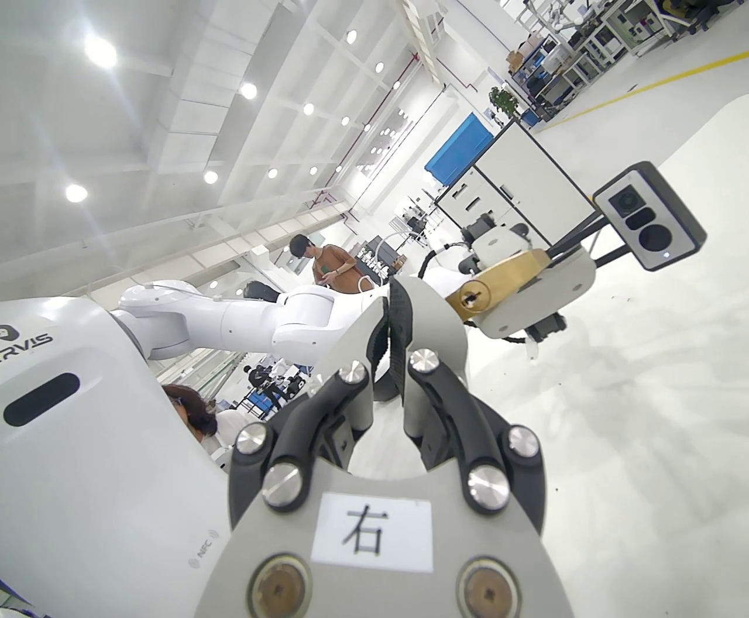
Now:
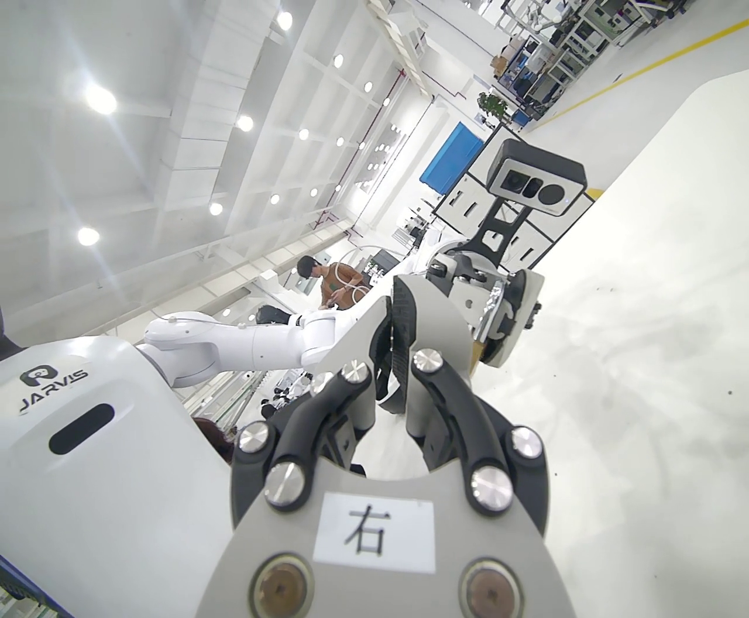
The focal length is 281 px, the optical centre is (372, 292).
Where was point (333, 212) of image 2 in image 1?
[331, 193]
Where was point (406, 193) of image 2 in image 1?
[408, 181]
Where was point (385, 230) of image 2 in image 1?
[382, 217]
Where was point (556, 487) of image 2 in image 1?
[555, 501]
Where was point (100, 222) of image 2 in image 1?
[90, 179]
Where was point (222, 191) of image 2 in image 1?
[218, 159]
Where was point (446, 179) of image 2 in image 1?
[452, 171]
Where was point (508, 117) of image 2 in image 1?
[518, 116]
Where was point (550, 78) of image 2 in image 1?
[564, 80]
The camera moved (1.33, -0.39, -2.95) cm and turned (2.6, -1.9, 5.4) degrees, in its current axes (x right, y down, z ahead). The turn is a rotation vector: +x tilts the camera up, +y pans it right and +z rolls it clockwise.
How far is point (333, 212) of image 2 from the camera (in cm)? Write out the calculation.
In image 1: (331, 193)
Lens distortion: small
Corrected for the turn = (331, 193) rotated by (-2.6, 1.9, -5.4) degrees = (333, 211)
Shift in y = 211 − 212 = -1 px, too small to triangulate
Depth by eye ≈ 644.5 cm
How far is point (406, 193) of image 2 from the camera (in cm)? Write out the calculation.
In image 1: (408, 181)
Lens distortion: small
Corrected for the turn = (408, 181) rotated by (-2.6, 1.9, -5.4) degrees = (407, 192)
Shift in x = 407 − 406 = 1 px, too small to triangulate
Depth by eye ≈ 595.4 cm
